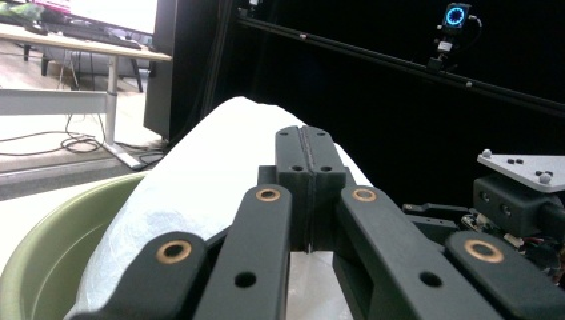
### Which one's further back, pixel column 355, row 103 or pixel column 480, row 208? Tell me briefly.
Pixel column 355, row 103 sits farther back.

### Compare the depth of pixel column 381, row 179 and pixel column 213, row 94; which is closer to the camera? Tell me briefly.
Should be pixel column 381, row 179.

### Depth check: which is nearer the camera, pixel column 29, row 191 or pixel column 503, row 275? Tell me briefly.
Closer: pixel column 503, row 275

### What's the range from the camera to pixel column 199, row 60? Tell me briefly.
About 1.70 meters from the camera.

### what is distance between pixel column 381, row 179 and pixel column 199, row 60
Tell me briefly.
roughly 1.22 meters

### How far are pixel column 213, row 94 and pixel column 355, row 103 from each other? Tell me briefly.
Looks like 0.80 meters.

